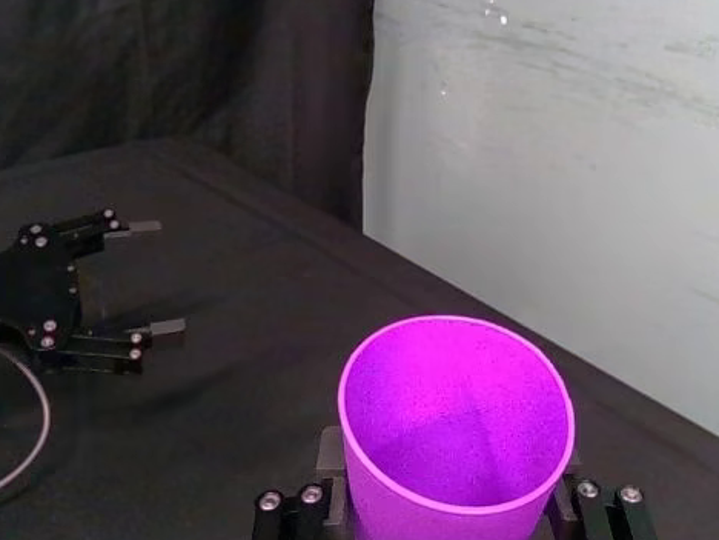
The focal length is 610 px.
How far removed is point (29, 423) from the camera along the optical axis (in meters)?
0.401

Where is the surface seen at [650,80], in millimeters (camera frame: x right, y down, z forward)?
(303, -197, 603)

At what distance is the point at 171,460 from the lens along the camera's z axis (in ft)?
1.248

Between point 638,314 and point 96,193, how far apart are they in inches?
25.04

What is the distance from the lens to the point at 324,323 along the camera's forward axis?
49.9 centimetres

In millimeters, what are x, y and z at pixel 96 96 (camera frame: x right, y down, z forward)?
(-310, -206, 735)

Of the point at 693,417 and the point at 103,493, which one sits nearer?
the point at 103,493

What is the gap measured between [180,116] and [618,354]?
0.647 metres

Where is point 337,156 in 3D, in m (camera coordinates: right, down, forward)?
(-0.029, -0.157, 0.838)

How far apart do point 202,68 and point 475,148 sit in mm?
373

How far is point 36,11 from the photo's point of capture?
657 millimetres

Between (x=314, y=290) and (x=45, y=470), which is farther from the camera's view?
(x=314, y=290)

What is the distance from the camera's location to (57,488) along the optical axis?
1.187 ft

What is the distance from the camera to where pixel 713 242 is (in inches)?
23.82

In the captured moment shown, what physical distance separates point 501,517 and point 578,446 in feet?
0.994

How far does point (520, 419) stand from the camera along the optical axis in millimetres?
167

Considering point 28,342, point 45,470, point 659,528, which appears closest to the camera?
point 28,342

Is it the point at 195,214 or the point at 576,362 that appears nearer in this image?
the point at 576,362

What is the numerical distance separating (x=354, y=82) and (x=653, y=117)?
1.228ft

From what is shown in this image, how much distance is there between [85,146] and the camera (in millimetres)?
762

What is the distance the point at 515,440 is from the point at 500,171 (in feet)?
2.179

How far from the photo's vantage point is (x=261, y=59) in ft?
2.721

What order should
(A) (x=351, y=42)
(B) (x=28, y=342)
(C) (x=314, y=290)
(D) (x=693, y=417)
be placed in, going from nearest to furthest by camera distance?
(B) (x=28, y=342), (C) (x=314, y=290), (D) (x=693, y=417), (A) (x=351, y=42)
